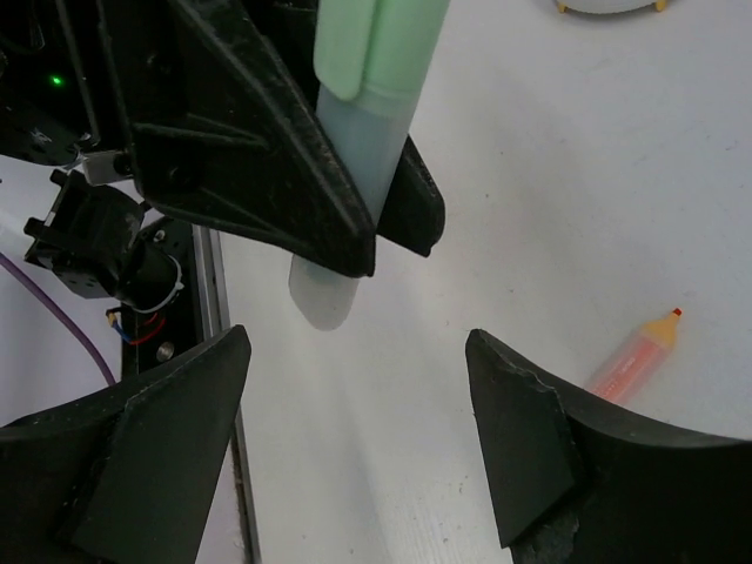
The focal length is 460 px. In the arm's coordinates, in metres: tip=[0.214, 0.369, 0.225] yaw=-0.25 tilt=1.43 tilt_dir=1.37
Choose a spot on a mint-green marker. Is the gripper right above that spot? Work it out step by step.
Mint-green marker: pixel (374, 44)
Going straight down, the gripper lands at: (356, 340)
Offset right in the image ~ 0.035 m
Offset up in the image ~ 0.018 m
Image right, in the arm's axes = (cos(yaw), sin(yaw)) = (cos(-0.25), sin(-0.25)) = (0.969, -0.247)
Image up, in the arm's axes = (-sin(yaw), cos(yaw)) = (0.247, 0.969)
Move = offset right * image right + offset up * image up = 0.035 * (0.969, -0.247) + 0.018 * (0.247, 0.969) = (0.038, 0.009) m
Goal = tip + move = (0.214, 0.369) + (0.038, 0.009) = (0.252, 0.378) m
Distance to move = sqrt(0.038**2 + 0.009**2) = 0.039 m
Lined up (within 0.02 m)? 0.039 >= 0.02, so no
